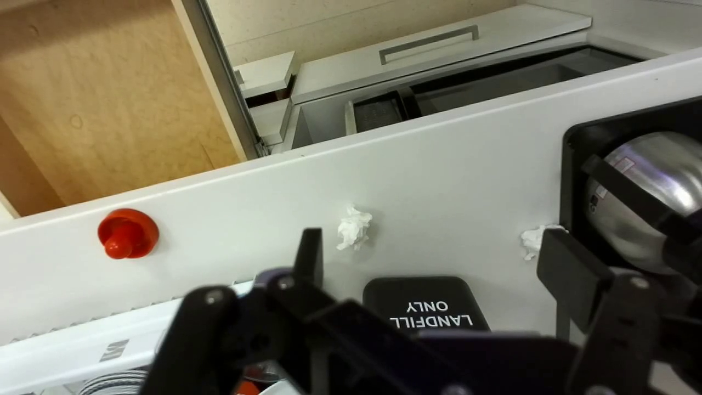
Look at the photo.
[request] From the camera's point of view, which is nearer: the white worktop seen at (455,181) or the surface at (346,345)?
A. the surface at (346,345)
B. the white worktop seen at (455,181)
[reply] A
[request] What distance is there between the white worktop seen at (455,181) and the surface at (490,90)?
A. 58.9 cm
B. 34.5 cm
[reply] B
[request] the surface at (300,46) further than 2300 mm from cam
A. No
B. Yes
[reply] A
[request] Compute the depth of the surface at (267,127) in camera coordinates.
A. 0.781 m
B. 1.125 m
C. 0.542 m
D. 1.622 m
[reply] A
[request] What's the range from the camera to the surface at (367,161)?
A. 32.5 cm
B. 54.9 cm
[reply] B
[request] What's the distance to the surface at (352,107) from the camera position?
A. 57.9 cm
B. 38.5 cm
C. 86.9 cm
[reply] C
